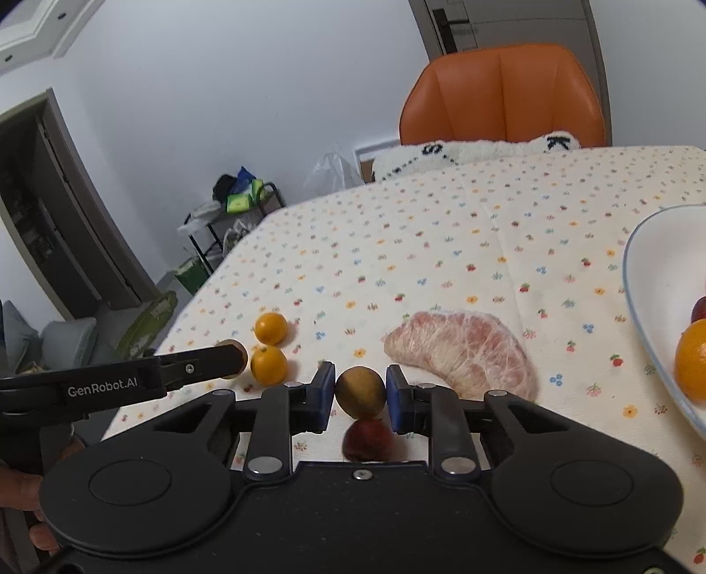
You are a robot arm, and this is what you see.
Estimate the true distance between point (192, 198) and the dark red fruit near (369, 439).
230.9 cm

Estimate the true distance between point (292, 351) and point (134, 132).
241.4 cm

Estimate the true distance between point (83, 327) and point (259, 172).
129.3 cm

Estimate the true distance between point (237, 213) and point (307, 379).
173.2 cm

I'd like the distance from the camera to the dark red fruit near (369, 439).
11.7 cm

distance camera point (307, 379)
20.5 cm

